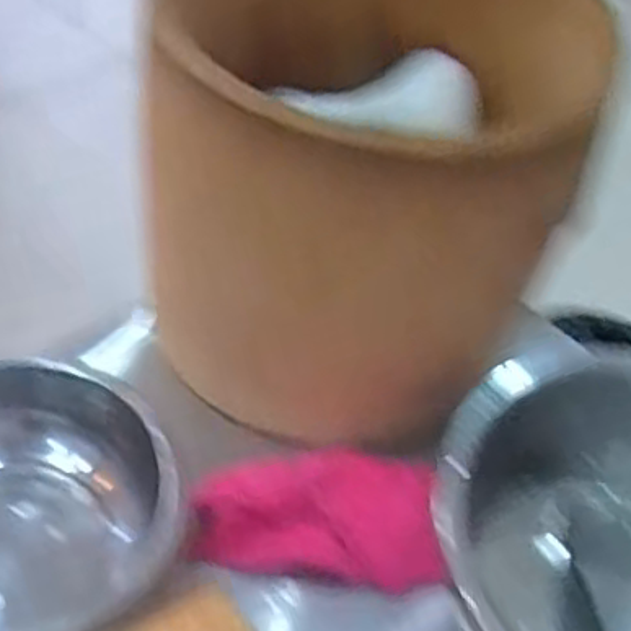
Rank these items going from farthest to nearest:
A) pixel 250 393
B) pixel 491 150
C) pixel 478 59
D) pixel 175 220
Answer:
pixel 478 59
pixel 250 393
pixel 175 220
pixel 491 150

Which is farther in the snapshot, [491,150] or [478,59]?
[478,59]

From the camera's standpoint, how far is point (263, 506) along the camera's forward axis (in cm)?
64.2

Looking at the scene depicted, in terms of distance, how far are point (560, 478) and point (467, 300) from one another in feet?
0.521

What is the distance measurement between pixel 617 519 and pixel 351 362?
0.689 feet

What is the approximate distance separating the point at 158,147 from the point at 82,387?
0.175 m

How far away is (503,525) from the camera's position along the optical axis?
2.165 ft

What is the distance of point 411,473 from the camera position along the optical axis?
646 millimetres

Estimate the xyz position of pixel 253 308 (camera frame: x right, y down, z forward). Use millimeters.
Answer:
(-39, -4, 614)

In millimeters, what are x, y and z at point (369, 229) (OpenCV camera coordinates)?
(30, -48, 553)

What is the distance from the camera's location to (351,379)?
642mm

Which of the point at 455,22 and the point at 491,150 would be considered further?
the point at 455,22

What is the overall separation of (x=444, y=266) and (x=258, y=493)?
0.197 metres

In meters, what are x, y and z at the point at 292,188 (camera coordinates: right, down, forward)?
(-0.013, -0.069, 0.539)

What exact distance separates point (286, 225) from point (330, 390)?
0.140 metres

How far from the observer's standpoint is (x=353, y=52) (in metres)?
0.752

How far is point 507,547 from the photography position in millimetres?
653

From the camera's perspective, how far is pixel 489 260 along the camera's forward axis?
58.5 cm

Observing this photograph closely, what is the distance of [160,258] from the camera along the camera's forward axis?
62.9 cm

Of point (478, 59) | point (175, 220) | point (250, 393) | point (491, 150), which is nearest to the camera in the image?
point (491, 150)

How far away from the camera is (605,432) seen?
0.664 m

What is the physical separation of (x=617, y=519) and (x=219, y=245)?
32.2cm

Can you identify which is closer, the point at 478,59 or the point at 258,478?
the point at 258,478
